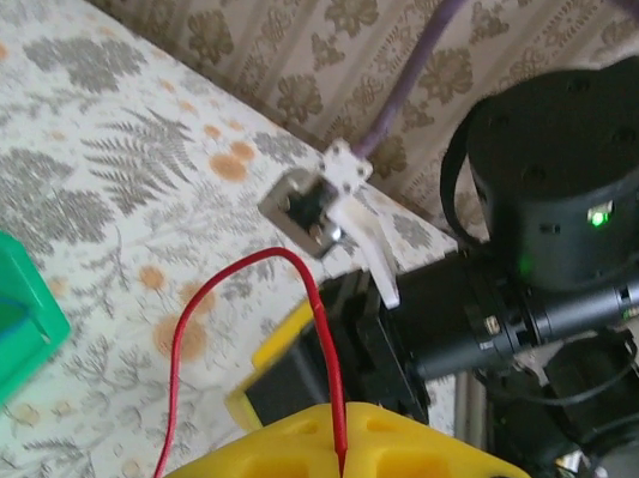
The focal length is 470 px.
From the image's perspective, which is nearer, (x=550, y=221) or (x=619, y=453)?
(x=550, y=221)

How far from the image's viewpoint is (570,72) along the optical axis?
0.520ft

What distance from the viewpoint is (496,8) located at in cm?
51.6

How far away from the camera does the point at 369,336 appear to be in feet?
0.622

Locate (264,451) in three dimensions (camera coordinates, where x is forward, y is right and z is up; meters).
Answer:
(0.072, -0.009, -0.033)

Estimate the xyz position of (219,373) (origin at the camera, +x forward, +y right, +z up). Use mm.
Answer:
(343, -73, -99)

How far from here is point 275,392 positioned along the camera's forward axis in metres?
0.205

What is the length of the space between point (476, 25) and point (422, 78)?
83mm

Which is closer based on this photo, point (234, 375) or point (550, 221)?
point (550, 221)

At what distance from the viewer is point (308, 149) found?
0.607 m

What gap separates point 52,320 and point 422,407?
21.0 cm

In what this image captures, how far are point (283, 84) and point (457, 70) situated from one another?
22.7 centimetres

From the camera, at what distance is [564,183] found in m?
0.138

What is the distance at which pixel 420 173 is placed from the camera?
65.3cm

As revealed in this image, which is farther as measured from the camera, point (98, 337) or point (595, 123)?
point (98, 337)

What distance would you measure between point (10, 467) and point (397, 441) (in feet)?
0.869

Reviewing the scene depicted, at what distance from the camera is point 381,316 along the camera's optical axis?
0.651ft
